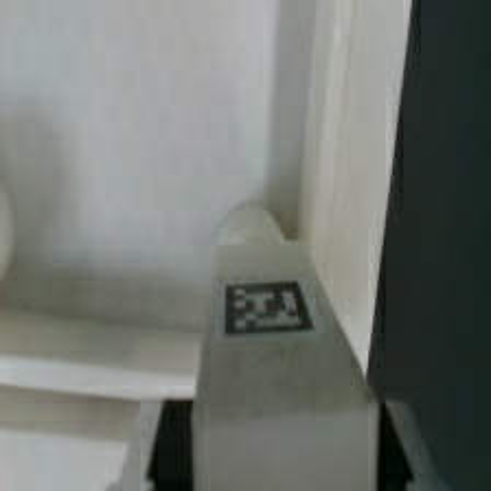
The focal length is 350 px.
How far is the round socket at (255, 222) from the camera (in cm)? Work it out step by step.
Real span ≈ 2.3 cm
Opposite edges: (223, 226), (277, 221)
Span in pixels = √((277 − 223)² + (226 − 221)²) = 54 px
Depth = focal length × real span ÷ span in pixels = 350 × 2.3 ÷ 54 = 14.9 cm
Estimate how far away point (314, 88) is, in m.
0.138
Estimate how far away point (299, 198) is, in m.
0.151
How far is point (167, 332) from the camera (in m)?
0.150
